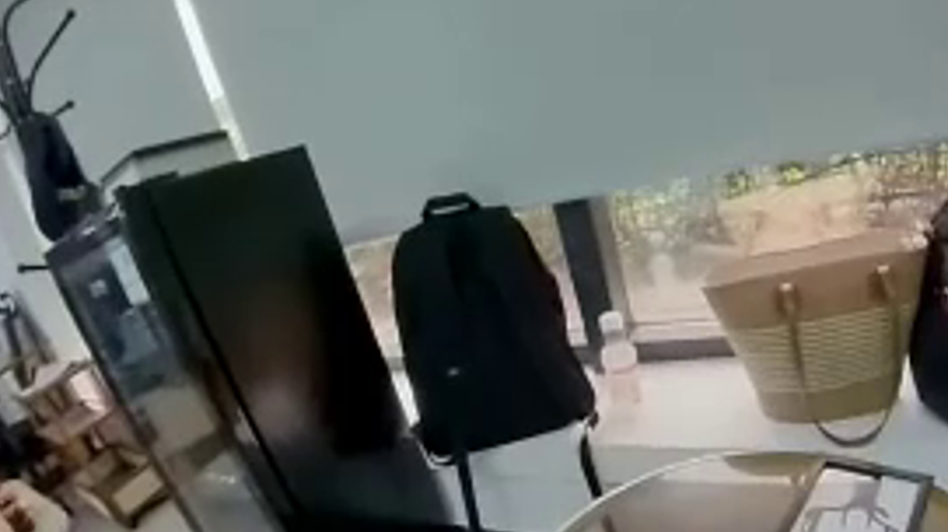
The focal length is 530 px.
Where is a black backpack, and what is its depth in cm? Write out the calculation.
Location: (477, 327)
Edge pixels: (416, 394), (568, 342)
Size in the image = √((568 − 416)² + (394 − 342)²) = 161 px
Physical size ≈ 33.5 cm
Depth = focal length × physical size / size in the image = 530 × 33.5 / 161 = 110.3 cm
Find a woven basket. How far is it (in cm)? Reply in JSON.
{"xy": [830, 341], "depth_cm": 74.5}
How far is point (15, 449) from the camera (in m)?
2.369
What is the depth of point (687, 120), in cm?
88.1
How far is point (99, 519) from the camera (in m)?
2.288
